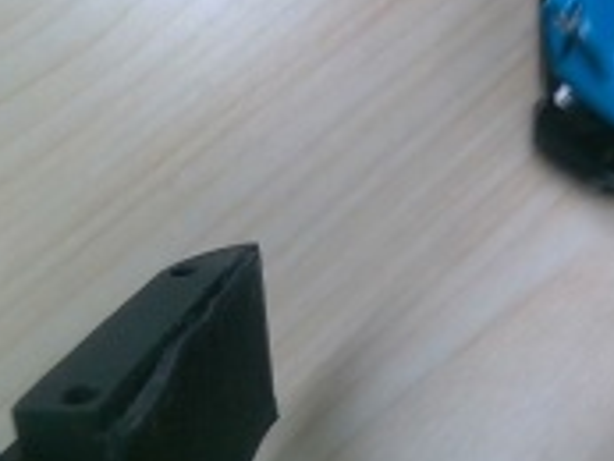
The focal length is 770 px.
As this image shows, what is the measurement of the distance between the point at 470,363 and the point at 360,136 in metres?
0.047

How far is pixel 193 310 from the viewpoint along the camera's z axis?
0.082 m

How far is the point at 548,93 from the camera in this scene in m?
0.117

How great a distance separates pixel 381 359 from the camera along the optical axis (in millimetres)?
119

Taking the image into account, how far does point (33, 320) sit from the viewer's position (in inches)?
5.43

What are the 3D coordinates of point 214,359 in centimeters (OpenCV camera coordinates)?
(-0.9, 1.3, 8.3)

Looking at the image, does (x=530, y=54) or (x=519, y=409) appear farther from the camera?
(x=530, y=54)

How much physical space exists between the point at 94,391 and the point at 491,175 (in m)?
0.081

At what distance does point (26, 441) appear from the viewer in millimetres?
68

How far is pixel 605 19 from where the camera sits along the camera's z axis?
0.363 ft

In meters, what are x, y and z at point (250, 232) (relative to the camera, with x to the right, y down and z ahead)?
(-0.009, 0.000, 0.136)

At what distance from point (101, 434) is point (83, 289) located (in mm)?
75

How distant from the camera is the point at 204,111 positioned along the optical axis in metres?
0.151

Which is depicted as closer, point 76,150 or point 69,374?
point 69,374

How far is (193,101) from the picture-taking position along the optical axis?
0.153m

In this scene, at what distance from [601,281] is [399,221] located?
0.115ft

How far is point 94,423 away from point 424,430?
2.29 inches

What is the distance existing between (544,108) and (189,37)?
0.247 feet

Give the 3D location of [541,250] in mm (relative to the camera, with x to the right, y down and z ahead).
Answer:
(38, 3, 120)

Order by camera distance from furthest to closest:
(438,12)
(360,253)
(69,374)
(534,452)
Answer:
(438,12), (360,253), (534,452), (69,374)

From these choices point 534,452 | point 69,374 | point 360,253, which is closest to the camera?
point 69,374

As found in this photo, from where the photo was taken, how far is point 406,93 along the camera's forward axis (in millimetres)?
142
